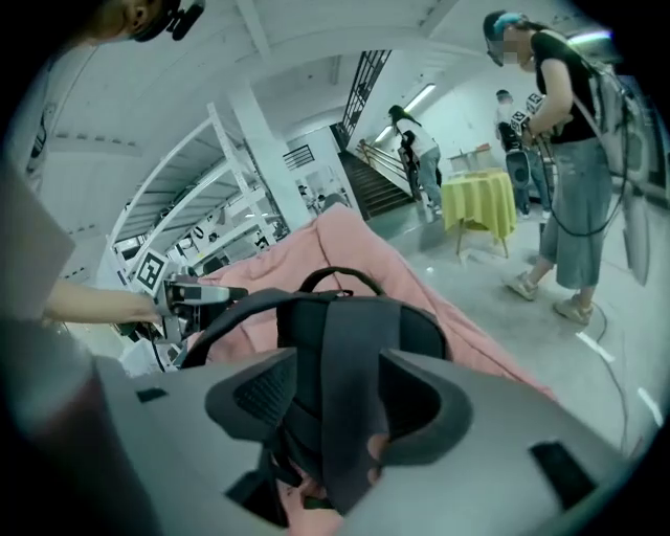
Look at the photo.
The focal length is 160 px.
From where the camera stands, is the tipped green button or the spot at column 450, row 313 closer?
No tipped green button in view, so I can't say.
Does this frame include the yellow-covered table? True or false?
True.
